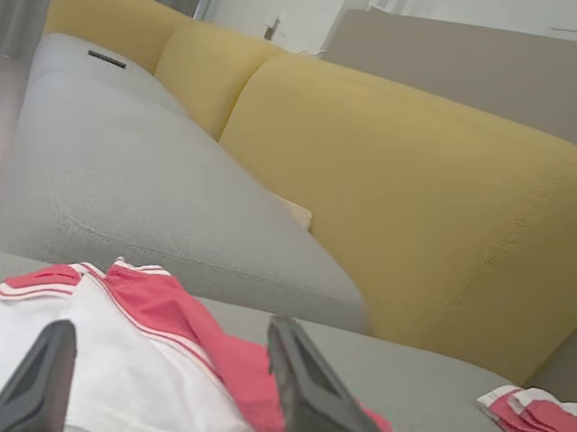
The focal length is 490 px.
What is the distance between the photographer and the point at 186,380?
0.27m

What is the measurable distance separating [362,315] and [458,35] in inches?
36.50

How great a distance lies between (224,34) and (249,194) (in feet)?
4.29

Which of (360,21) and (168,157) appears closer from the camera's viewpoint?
(168,157)

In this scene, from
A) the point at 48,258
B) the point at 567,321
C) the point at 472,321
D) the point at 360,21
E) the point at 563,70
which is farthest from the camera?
the point at 360,21

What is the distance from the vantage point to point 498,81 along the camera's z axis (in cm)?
130.1

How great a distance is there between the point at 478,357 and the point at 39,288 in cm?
76.3

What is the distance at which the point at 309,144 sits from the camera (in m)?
1.26

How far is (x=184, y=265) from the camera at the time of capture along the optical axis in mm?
635

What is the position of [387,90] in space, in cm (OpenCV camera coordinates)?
(20.2, -26.7, 118.2)

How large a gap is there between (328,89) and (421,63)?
380 millimetres

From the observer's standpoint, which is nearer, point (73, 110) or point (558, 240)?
point (558, 240)

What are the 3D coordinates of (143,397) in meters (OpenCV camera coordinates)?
(-0.076, 0.097, 0.243)

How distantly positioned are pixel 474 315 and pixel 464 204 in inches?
6.76

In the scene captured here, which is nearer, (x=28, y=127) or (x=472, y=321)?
(x=472, y=321)

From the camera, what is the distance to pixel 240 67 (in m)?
1.76

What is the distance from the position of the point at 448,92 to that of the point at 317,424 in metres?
1.44

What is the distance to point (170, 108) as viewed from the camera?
1648 millimetres

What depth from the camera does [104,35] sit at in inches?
103.66

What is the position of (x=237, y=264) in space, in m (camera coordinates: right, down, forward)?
(-0.071, 0.068, 0.692)

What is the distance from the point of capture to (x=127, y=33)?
2.66m

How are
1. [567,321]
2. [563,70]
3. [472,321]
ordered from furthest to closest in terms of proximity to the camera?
[563,70]
[567,321]
[472,321]

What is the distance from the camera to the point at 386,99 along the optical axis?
3.735 feet
